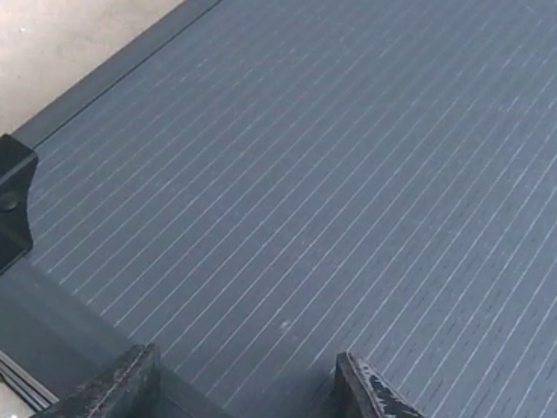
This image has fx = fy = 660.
Prompt: Which sits further from the lens, the point at (189,279) or the point at (456,129)?
Response: the point at (456,129)

Prompt: The point at (448,161) or the point at (264,314): which one is farther away from the camera?
Response: the point at (448,161)

Prompt: The point at (438,346) vs the point at (308,105): is the first one nearer the camera? Answer yes or no.
Response: yes

